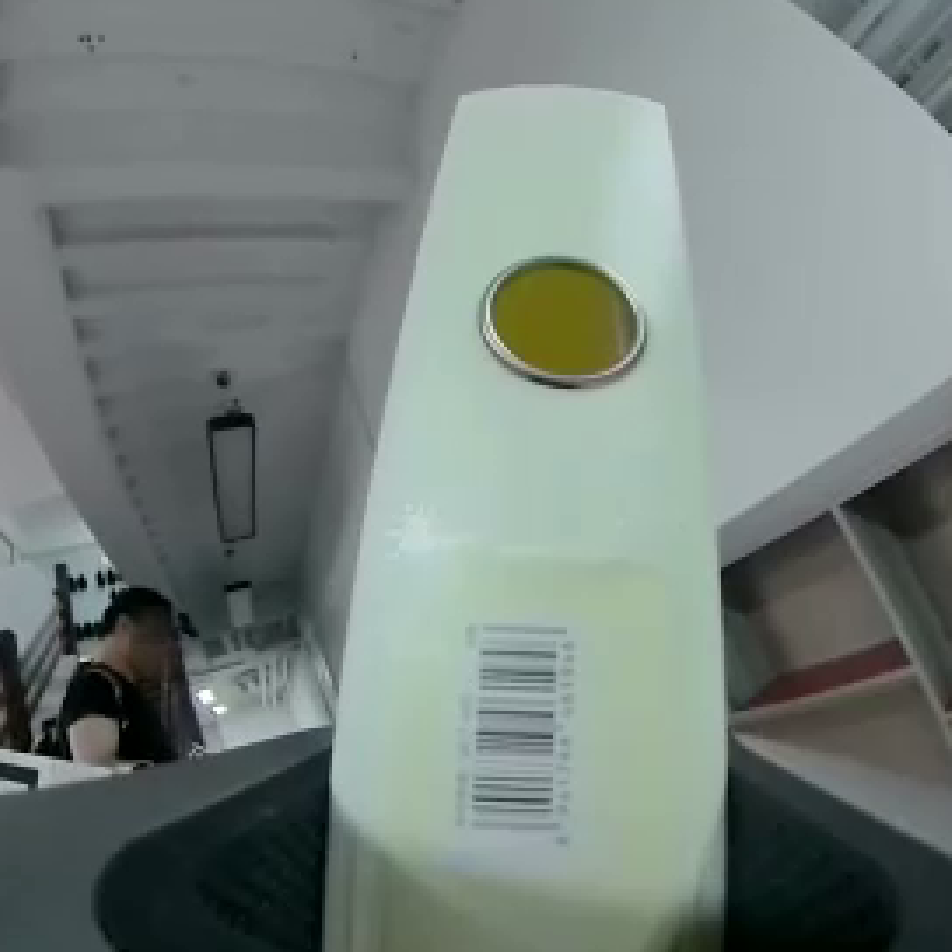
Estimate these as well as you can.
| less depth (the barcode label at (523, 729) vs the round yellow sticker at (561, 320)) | barcode label |
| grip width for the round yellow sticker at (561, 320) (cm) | 3.1 |
